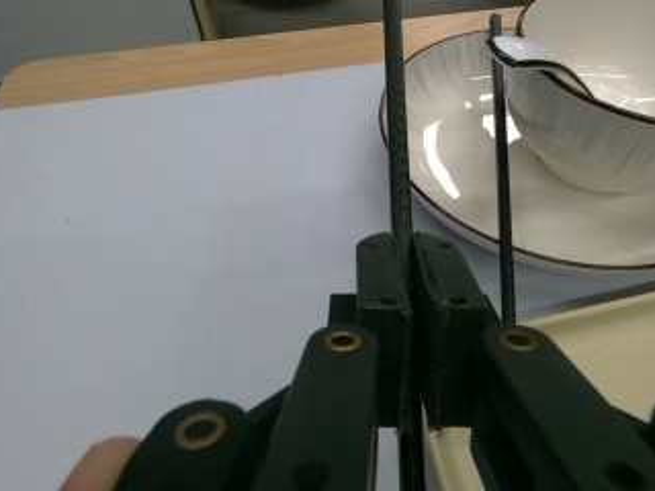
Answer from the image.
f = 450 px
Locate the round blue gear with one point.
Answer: This image doesn't seem to have a round blue gear in it.
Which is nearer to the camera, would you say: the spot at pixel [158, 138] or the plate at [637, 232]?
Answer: The closer one is the plate at [637, 232].
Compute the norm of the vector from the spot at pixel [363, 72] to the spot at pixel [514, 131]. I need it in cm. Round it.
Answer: Roughly 11 centimetres.
